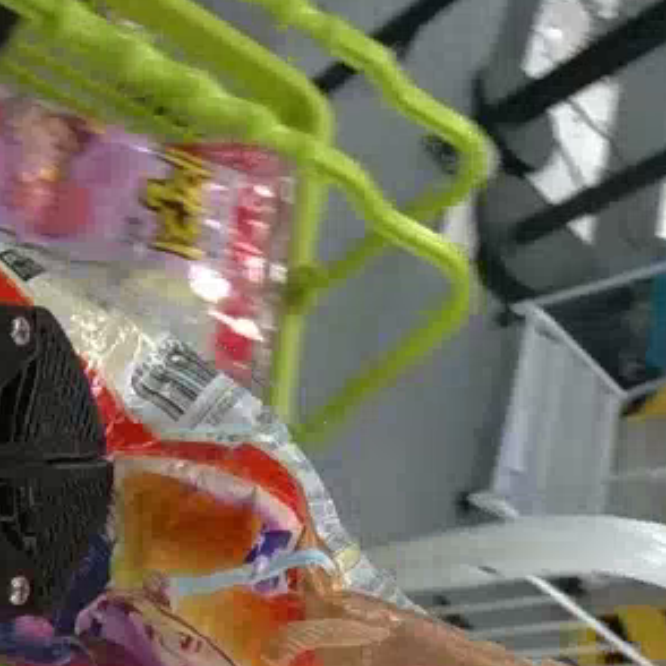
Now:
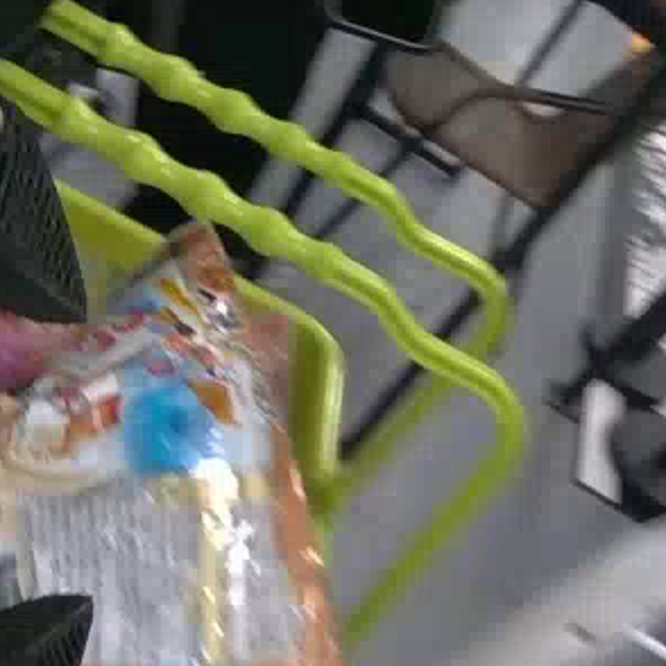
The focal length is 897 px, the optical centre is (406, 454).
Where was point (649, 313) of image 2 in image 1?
[546, 79]
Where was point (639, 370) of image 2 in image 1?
[522, 133]
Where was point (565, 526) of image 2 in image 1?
[418, 281]
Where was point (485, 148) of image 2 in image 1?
out of view
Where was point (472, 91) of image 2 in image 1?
out of view
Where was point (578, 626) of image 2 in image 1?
[481, 563]
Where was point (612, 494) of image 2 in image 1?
[468, 257]
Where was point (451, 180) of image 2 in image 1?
out of view
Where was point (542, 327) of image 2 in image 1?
[438, 64]
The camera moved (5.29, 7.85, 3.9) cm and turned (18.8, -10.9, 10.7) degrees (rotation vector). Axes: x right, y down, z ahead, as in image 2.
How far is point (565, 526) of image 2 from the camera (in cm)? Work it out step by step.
Match in image 1: (418, 281)
Lens distortion: small
With the camera's turn undone = (418, 281) rotated by (-18.8, 10.9, -10.7) degrees = (586, 561)
Shift in y = 561 - 526 = 35 px
Pixels from centre = 561 - 454 = 107 px
Depth = (focal length · move down - pixels from centre · move ahead) / shift = (897 · 7.85 - 107 · 3.9) / 35 = (7041.45 - 417.3) / 35 = 6624.15 / 35 = 189.3 cm
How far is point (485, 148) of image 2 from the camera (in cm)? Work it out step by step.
Match in image 1: out of view, so can't triangulate
Depth by eye ≈ 172.1 cm
